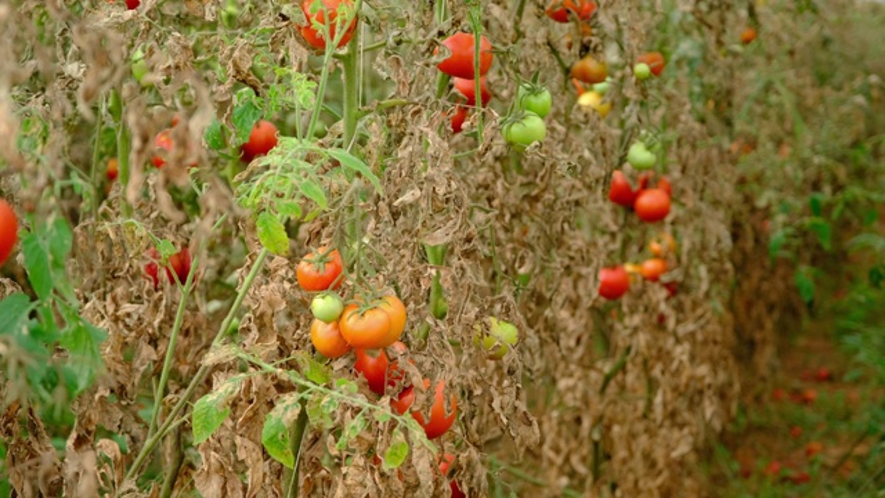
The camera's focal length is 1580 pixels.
[INFO] the green leaf at pixel (281, 429) compared to the small red tomato at pixel (465, 56), nearer: The green leaf
[INFO] d(the red tomato at pixel (436, 410), the green stem at pixel (201, 371)): 0.3 meters
